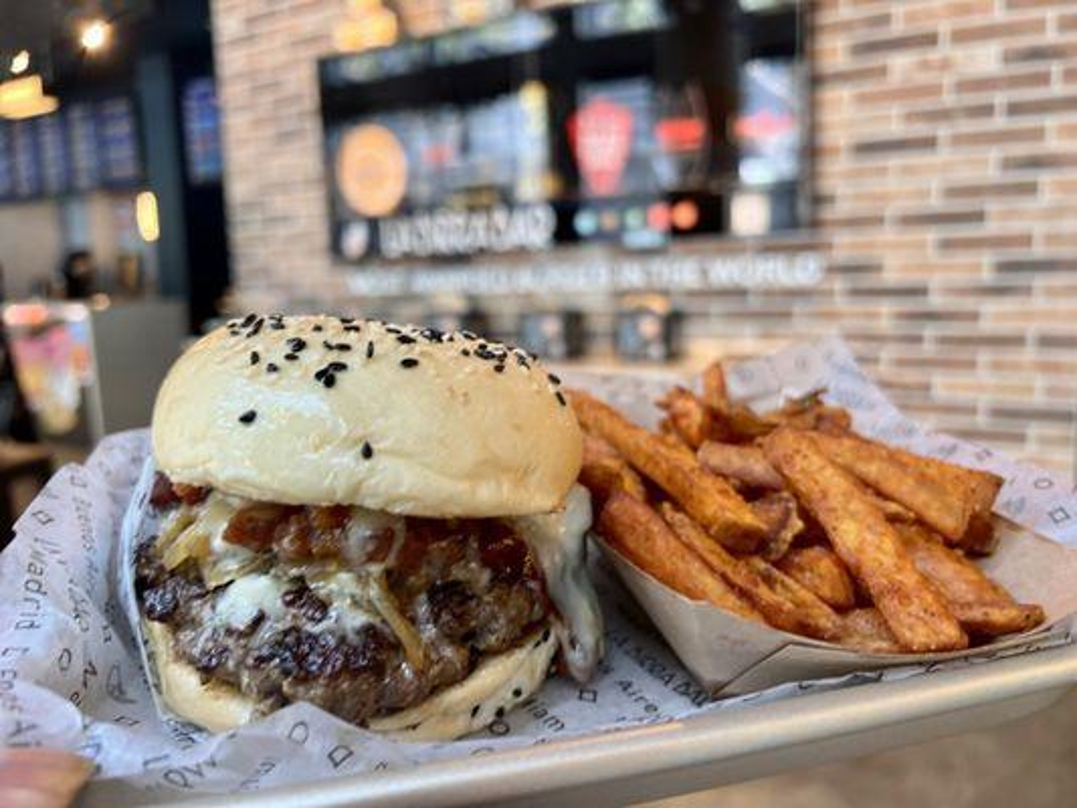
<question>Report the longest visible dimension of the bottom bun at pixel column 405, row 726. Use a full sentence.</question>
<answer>The estimated length of the bottom bun at pixel column 405, row 726 is 0.090 m.</answer>
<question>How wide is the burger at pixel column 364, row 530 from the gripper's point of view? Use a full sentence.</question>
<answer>The width across the burger at pixel column 364, row 530 works out to 0.107 m.</answer>
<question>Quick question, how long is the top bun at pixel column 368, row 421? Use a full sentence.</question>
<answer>The estimate for the length of the top bun at pixel column 368, row 421 is 0.103 m.</answer>
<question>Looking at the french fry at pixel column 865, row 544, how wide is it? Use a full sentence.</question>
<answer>For the french fry at pixel column 865, row 544, the width is 0.015 m.</answer>
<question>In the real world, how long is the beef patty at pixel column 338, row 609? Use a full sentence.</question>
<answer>The real-world length of the beef patty at pixel column 338, row 609 comes to approximately 0.099 m.</answer>
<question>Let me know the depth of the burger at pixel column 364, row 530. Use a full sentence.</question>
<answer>Along the camera's viewing axis, the burger at pixel column 364, row 530 is 0.362 m out.</answer>
